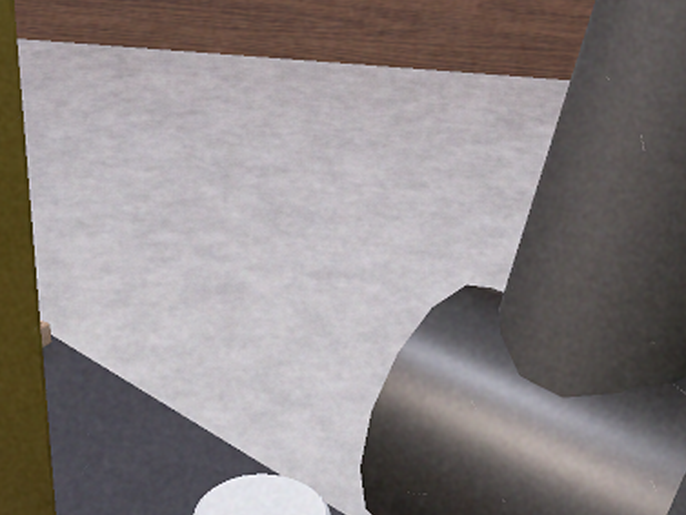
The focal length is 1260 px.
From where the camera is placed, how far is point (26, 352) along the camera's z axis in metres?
0.352

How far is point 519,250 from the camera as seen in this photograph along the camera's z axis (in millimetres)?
397

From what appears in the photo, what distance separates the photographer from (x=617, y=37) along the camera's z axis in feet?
1.198

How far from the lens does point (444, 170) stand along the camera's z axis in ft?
8.759

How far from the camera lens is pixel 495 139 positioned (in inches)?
111.89

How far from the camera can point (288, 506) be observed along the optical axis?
514 millimetres

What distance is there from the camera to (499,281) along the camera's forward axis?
223.3 centimetres
